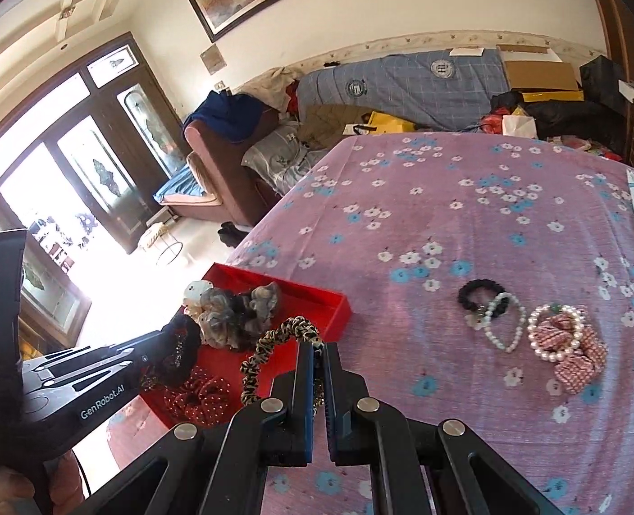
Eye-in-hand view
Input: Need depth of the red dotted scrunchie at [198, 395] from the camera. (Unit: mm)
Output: Somewhere near 256 mm.
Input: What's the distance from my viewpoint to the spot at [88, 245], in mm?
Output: Its depth is about 3017 mm.
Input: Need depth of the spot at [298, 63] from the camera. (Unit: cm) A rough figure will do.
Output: It's roughly 182 cm from the lens.
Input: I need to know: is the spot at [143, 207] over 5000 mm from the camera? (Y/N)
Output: N
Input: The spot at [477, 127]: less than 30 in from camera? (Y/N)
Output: N
